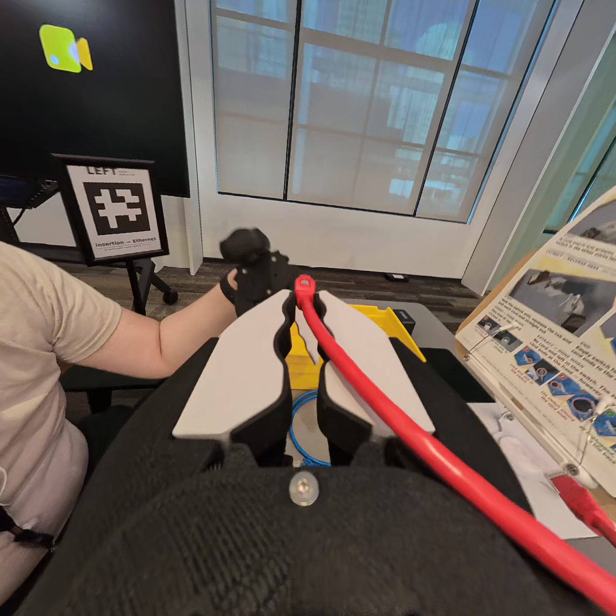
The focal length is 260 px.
> At what distance from the camera does point [409, 14] appear?
[A] 0.810 m
[B] 2.248 m
[C] 0.486 m
[D] 1.349 m
B
> At what distance from the camera does point [93, 70] appear?
[A] 2.071 m
[B] 0.579 m
[C] 1.095 m
C
> At what distance from the camera does point [547, 251] appear?
[A] 0.229 m
[B] 0.416 m
B
> At what distance from the camera does point [107, 418] appear?
[A] 1.245 m
[B] 0.117 m
[C] 0.258 m
[D] 0.567 m
D
